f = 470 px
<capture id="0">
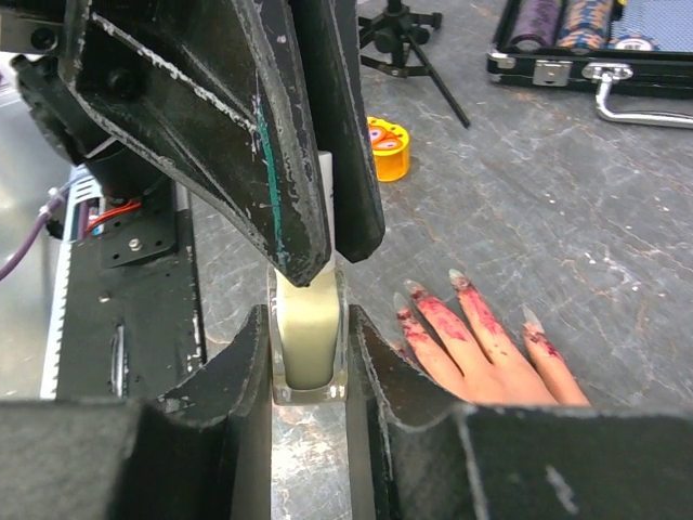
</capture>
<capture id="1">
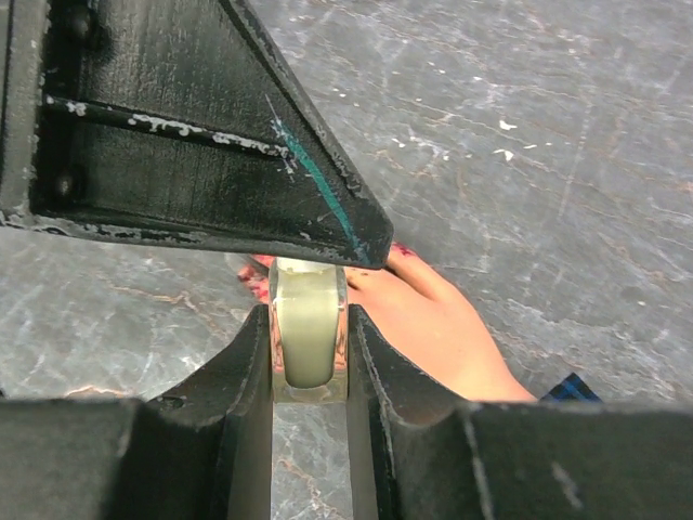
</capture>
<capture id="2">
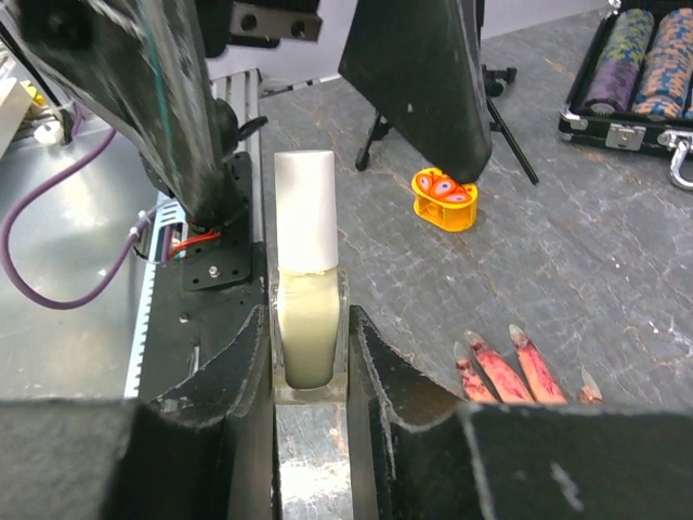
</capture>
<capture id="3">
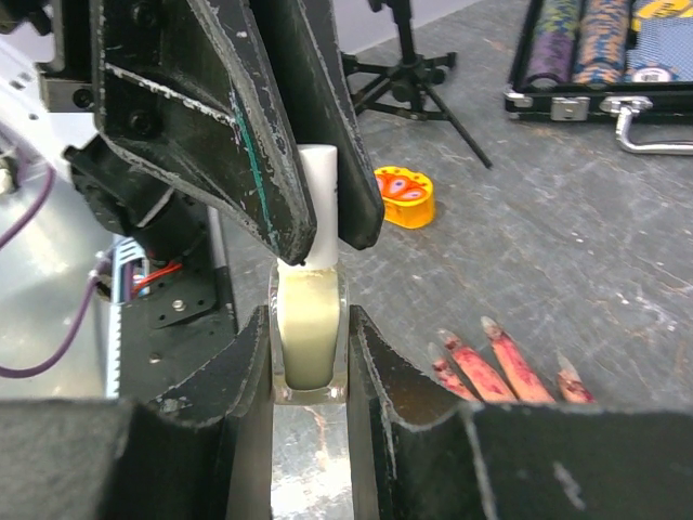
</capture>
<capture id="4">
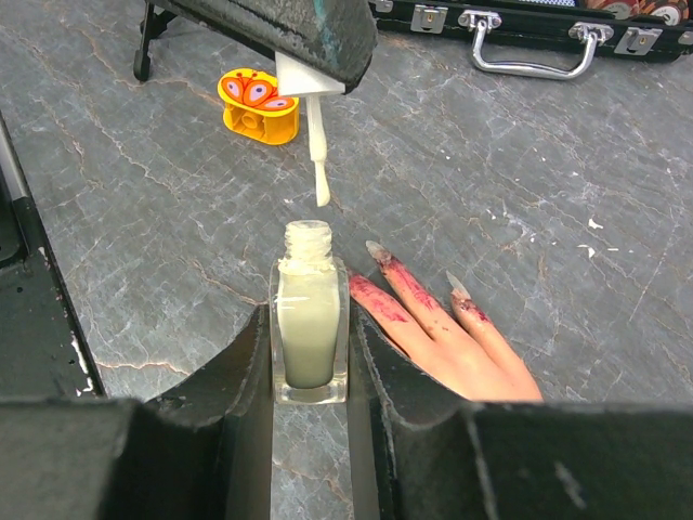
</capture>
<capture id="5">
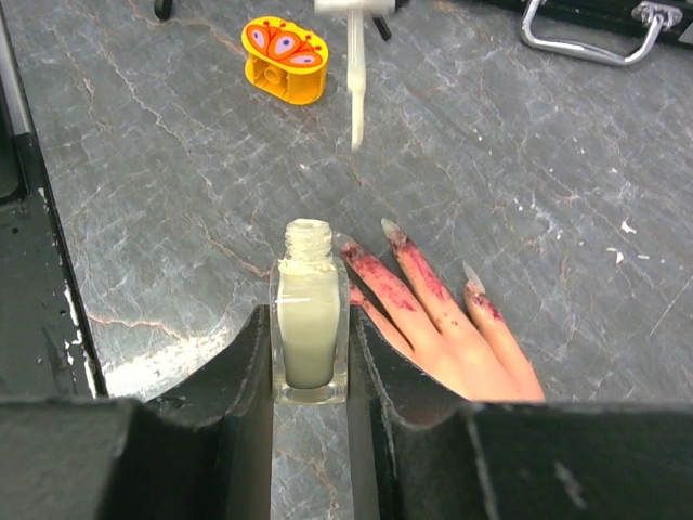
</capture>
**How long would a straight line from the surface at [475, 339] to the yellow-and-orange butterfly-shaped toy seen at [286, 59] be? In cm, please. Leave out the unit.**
21.8

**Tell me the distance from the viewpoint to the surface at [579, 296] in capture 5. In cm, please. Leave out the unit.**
31.0

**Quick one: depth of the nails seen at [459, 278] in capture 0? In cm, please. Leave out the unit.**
33.6

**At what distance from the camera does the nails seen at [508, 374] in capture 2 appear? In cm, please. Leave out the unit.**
32.1

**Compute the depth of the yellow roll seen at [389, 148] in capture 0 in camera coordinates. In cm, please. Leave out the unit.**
39.5

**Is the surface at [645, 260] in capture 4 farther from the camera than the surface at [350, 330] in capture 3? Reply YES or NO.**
YES

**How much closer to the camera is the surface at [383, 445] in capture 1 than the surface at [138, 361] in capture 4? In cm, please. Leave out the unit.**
21.0

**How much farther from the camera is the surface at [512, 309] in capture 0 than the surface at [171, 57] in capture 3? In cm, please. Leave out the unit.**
20.2

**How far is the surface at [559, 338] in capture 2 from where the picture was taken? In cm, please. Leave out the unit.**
35.8

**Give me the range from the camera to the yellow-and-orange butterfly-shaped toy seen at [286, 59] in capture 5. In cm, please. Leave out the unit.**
31.5

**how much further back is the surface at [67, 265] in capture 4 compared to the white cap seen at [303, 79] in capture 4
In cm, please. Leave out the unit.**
19.6

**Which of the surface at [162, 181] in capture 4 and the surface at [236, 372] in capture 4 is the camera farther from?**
surface at [162, 181] in capture 4

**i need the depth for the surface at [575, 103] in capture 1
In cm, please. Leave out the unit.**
34.3

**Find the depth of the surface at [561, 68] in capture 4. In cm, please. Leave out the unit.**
43.2

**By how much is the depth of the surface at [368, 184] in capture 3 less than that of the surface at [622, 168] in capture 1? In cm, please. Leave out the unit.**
20.3

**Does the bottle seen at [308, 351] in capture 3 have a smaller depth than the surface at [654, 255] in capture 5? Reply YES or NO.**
YES

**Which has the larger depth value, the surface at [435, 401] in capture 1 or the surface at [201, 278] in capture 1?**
surface at [201, 278] in capture 1

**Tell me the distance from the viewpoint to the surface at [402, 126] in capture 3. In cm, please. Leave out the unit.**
51.9

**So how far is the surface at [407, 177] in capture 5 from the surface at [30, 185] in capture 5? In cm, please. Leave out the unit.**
25.1

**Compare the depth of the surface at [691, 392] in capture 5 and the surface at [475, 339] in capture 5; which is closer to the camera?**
surface at [475, 339] in capture 5

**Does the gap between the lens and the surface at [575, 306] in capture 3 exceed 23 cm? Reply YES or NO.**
YES

